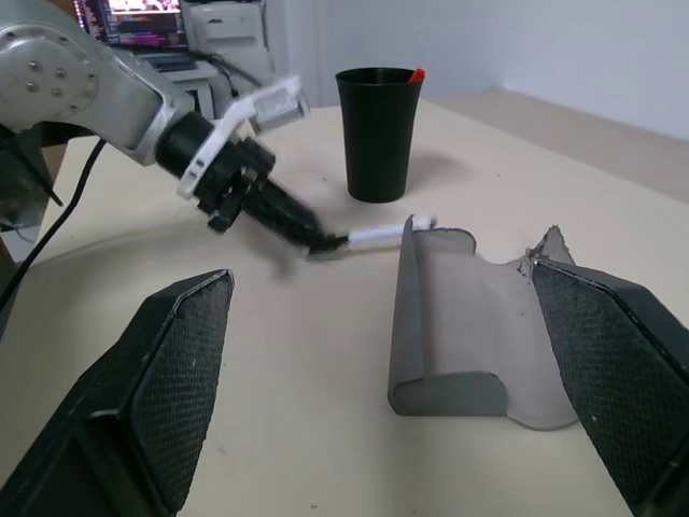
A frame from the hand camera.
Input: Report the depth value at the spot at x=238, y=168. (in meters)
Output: 0.297 m
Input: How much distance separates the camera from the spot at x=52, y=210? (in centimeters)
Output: 41.6 cm
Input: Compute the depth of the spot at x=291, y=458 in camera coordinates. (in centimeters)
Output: 20.2 cm
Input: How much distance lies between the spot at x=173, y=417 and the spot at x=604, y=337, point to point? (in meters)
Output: 0.074 m
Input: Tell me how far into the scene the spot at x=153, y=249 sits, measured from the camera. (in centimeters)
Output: 35.8 cm
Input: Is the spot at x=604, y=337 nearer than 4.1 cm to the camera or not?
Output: no
